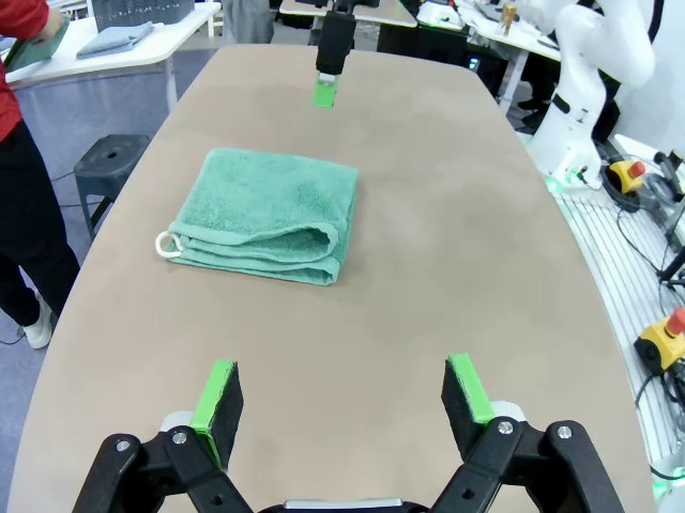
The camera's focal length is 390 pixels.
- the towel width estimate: 18.2cm
